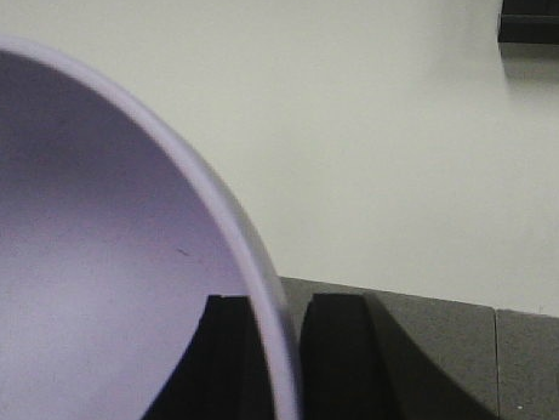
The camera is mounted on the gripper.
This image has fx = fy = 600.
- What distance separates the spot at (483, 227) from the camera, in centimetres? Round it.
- Roughly 67 cm.
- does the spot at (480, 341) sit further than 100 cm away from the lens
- No.
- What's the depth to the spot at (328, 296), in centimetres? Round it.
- Close to 11 cm.
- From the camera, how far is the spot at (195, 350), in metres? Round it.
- Roughly 0.10 m.
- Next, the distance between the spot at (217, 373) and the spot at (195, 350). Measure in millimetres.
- Just about 7 mm.
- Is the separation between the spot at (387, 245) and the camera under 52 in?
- Yes.
